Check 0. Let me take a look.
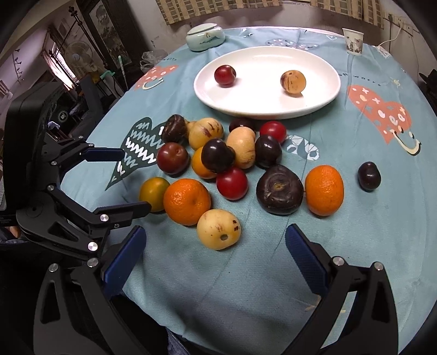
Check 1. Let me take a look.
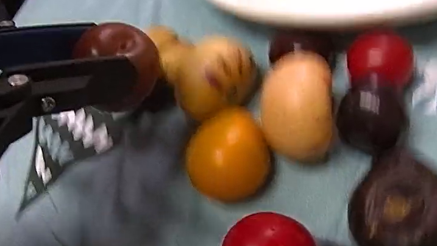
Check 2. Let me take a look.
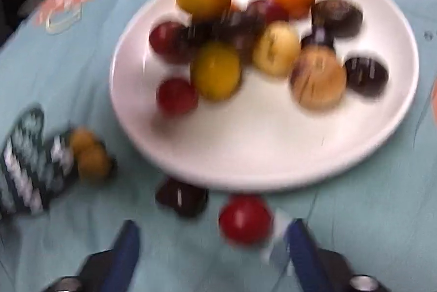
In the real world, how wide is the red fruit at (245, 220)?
33 mm
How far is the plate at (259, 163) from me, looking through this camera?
198 mm
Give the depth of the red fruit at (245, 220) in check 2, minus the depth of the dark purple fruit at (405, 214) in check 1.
36 mm
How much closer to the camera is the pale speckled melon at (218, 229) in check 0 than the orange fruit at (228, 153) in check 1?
26 mm
